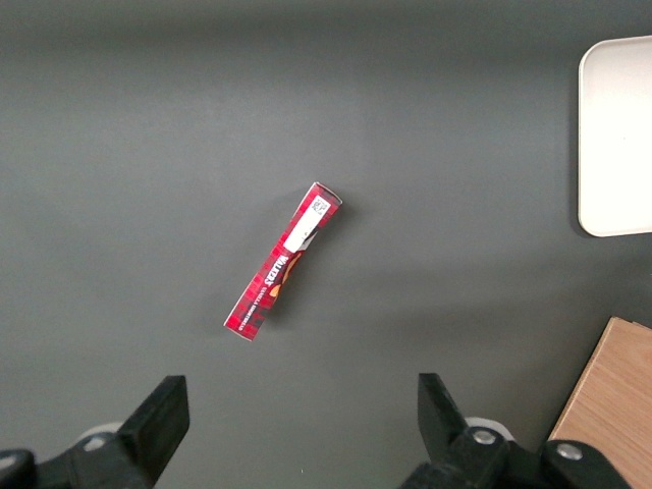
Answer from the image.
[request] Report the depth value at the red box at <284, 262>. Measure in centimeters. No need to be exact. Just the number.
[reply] 50
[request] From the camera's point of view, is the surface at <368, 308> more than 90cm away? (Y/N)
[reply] N
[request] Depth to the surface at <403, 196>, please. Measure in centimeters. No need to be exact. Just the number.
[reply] 55
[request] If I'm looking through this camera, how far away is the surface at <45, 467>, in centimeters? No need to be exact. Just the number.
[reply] 10
